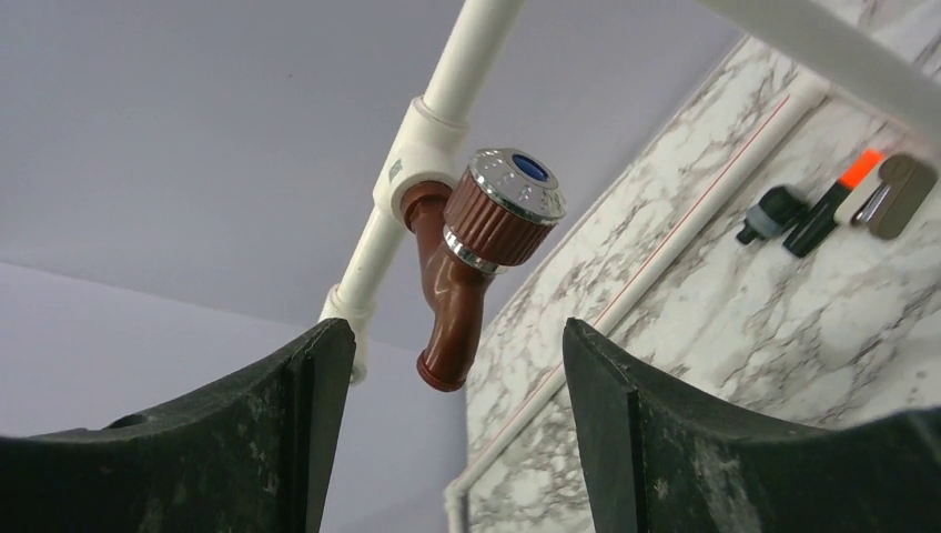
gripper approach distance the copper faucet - 3 centimetres
